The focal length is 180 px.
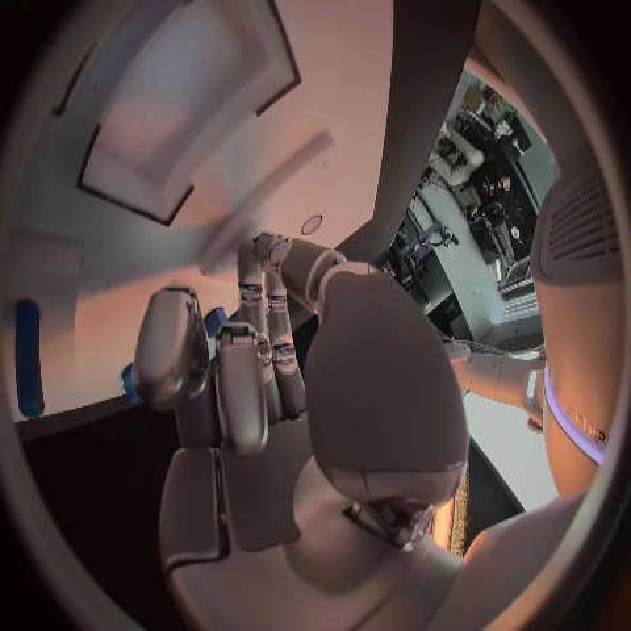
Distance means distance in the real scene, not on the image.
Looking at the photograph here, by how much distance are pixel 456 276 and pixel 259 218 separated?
2980 millimetres

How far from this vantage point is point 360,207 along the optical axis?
187mm

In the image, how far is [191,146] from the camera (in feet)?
0.150

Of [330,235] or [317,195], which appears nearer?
[317,195]

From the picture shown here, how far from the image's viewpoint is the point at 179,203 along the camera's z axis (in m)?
0.051

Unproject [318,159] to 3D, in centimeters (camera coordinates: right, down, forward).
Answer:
(0.5, -8.0, 9.7)

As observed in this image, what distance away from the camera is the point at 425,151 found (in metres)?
0.157

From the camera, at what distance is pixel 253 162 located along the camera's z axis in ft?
0.243

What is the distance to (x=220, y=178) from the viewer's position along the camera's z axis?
70 mm

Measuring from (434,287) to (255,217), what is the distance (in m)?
1.574

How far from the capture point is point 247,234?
11.3cm

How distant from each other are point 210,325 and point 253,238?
84 mm

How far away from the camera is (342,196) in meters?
0.148

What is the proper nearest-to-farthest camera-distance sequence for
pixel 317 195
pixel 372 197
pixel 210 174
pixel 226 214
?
1. pixel 210 174
2. pixel 226 214
3. pixel 317 195
4. pixel 372 197

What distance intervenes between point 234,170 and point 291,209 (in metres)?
0.053

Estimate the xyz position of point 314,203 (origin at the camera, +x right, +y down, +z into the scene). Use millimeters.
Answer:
(3, -71, 130)

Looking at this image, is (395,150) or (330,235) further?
(330,235)

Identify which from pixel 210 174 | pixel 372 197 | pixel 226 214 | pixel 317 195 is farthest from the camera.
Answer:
pixel 372 197

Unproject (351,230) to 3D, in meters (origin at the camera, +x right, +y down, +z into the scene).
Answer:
(0.056, -0.092, 0.229)

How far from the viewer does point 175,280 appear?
10.2 cm

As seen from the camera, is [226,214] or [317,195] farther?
[317,195]

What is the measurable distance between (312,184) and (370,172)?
0.070 m

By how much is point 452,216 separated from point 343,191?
2.822 meters
